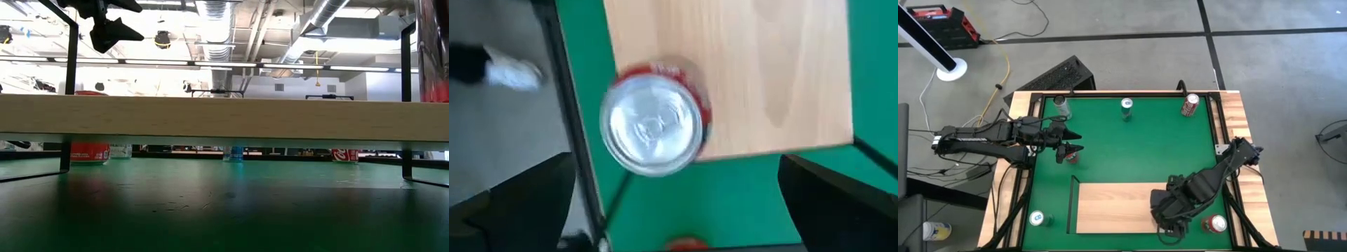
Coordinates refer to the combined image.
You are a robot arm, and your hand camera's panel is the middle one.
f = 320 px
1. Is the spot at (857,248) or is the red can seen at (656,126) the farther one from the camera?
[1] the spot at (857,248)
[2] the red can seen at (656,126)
2
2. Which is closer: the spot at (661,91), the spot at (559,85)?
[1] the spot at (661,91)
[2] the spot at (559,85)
1
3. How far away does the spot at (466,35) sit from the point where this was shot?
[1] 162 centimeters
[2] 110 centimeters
2
